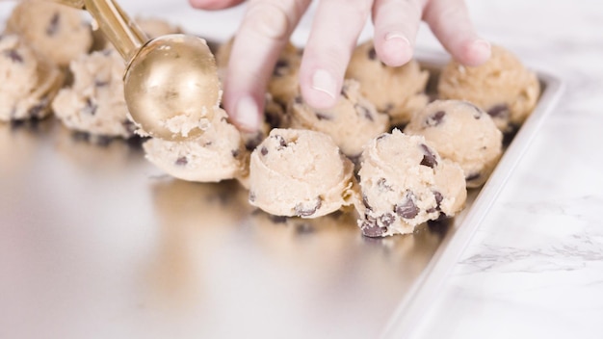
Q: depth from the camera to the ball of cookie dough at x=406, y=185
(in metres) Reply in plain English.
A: From where the picture was taken, the ball of cookie dough at x=406, y=185 is about 0.454 m away.
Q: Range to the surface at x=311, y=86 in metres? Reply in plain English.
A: In this image, the depth of the surface at x=311, y=86 is roughly 0.464 m.
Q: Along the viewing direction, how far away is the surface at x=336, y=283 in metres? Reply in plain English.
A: The surface at x=336, y=283 lies at roughly 0.435 m from the camera.
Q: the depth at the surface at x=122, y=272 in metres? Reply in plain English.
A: The range from the camera to the surface at x=122, y=272 is 0.440 m.
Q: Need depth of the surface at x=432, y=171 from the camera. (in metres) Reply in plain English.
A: The distance between the lens and the surface at x=432, y=171 is 0.458 m.
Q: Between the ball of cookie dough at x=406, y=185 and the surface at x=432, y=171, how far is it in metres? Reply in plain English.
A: Going straight from the surface at x=432, y=171 to the ball of cookie dough at x=406, y=185 covers 0.013 m.
